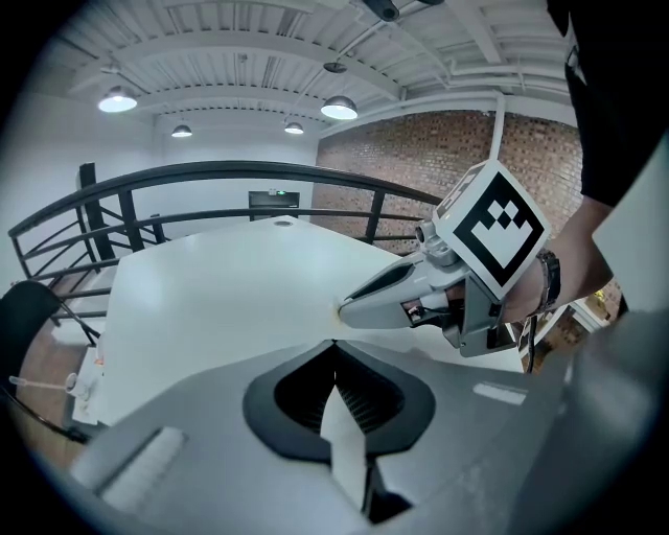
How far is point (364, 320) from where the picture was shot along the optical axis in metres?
0.14

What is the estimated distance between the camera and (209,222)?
13.563ft

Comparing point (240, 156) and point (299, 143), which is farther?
point (299, 143)

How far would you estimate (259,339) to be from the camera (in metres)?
0.17

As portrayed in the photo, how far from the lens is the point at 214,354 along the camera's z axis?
13.7cm

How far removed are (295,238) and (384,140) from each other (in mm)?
3454

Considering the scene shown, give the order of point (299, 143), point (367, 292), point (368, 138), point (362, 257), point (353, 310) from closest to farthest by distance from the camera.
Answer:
point (353, 310) < point (367, 292) < point (362, 257) < point (368, 138) < point (299, 143)

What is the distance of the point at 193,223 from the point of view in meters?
3.82

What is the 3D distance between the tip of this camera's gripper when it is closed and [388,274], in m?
0.09

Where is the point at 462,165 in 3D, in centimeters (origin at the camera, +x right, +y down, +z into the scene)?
(172.7, -131.0, 159.3)

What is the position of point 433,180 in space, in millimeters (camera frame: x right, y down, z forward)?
(1499, -1252, 2029)

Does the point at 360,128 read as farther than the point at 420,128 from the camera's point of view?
Yes

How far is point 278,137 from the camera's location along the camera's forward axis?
421.6 cm

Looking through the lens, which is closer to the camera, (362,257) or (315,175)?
(362,257)

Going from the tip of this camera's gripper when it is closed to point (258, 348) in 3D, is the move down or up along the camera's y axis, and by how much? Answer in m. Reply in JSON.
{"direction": "down", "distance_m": 0.047}

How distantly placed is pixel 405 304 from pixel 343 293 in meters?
0.16

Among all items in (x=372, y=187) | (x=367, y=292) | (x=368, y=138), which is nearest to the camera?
(x=367, y=292)

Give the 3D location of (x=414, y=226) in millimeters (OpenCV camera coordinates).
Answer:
(1341, -607, 2475)

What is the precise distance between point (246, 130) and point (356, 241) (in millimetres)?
5725

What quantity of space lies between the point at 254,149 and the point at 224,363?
19.333ft

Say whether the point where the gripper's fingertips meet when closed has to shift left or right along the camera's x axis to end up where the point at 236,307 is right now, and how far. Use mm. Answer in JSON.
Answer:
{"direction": "left", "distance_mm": 151}

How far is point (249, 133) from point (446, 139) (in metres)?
5.19

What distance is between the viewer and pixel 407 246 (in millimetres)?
2673

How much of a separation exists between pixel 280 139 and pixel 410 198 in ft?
17.46

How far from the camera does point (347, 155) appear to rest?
3.78m

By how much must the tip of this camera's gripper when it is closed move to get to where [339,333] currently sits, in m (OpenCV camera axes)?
(-0.003, 0.041, 0.085)

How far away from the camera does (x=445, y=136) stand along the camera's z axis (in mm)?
1659
